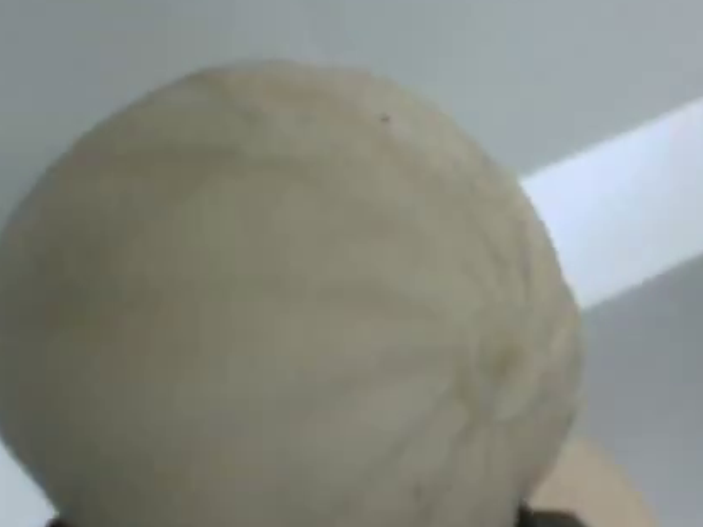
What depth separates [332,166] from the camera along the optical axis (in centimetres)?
10.4

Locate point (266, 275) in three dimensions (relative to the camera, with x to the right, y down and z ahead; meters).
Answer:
(-0.006, 0.001, 0.099)

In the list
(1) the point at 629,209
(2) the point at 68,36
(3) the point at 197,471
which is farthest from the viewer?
(1) the point at 629,209

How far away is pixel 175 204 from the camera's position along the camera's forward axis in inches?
3.99

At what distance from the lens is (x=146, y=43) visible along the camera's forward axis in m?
0.138

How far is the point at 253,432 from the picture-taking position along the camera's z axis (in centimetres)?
9.7

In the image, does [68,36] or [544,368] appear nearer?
[544,368]

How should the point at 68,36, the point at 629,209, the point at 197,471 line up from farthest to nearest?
1. the point at 629,209
2. the point at 68,36
3. the point at 197,471

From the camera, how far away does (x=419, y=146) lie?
0.356ft

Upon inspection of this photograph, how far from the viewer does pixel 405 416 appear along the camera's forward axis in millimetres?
99

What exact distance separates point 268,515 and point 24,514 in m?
0.063

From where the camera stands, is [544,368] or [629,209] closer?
[544,368]

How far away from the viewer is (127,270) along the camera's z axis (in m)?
0.100

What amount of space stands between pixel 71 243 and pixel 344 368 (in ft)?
0.068

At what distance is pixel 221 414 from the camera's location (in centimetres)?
9.7

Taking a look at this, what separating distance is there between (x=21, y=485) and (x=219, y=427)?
0.062 metres

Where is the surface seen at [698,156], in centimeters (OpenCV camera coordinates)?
(3.7, -1.1, 16.6)

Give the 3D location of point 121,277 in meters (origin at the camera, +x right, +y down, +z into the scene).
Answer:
(-0.015, 0.001, 0.100)

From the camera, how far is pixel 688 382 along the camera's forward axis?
0.587ft

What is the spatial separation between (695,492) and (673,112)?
1.95 inches

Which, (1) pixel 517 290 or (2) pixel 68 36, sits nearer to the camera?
(1) pixel 517 290

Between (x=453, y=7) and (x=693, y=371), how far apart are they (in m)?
0.056

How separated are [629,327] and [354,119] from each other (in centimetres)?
7.4
